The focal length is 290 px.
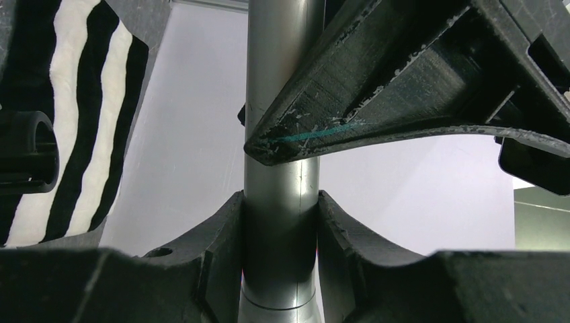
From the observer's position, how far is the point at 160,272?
0.045 metres

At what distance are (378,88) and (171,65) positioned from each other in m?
0.756

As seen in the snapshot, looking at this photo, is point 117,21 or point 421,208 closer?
point 117,21

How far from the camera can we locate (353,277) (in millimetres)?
65

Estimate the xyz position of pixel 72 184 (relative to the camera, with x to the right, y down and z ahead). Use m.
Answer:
(-0.329, 0.034, 0.448)

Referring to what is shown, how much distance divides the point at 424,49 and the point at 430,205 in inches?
27.04

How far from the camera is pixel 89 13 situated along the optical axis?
432 mm

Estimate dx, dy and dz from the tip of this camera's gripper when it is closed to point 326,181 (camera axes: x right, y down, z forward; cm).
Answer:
(10.3, 2.8, 53.9)

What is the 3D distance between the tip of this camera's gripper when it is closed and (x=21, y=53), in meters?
0.404

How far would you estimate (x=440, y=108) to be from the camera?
0.106m

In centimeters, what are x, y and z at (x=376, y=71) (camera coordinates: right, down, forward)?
(3.1, -3.1, 9.8)

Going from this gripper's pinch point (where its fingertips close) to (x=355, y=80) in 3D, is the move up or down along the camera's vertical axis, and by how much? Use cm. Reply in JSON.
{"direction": "up", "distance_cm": 4.5}

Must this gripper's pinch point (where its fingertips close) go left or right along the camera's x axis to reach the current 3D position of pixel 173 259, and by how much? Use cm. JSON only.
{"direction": "left", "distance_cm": 2.3}

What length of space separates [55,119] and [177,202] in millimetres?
325

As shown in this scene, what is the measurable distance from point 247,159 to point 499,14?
93mm

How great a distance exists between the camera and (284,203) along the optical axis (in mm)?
116

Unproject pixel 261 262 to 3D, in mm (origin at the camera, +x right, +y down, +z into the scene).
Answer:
(-9, 41, 119)

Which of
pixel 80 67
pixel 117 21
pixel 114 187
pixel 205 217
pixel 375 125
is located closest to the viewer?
pixel 375 125

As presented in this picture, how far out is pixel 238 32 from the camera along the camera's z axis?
778mm

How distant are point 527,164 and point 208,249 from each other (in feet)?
0.576

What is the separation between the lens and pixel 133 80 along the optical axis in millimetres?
563

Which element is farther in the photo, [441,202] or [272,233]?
[441,202]

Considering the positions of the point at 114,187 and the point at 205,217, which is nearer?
the point at 114,187

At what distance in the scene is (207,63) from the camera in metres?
0.753

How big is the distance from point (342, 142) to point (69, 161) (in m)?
0.471

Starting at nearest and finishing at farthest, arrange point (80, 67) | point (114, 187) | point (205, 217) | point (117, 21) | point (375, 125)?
point (375, 125), point (80, 67), point (117, 21), point (114, 187), point (205, 217)

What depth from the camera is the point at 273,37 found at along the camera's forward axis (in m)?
0.107
